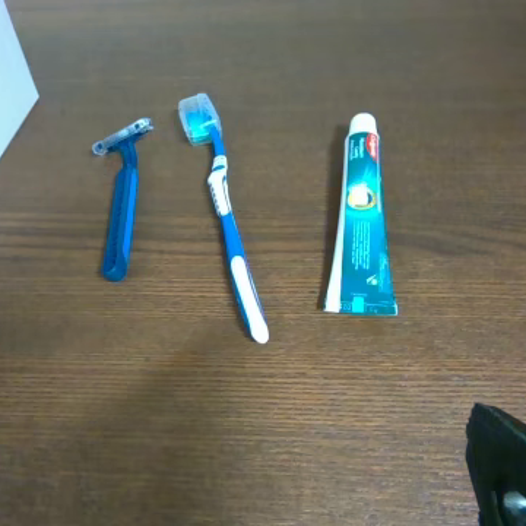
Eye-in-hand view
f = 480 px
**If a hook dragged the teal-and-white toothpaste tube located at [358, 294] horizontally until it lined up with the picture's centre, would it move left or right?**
left

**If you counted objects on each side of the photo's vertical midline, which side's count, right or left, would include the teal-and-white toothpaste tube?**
right

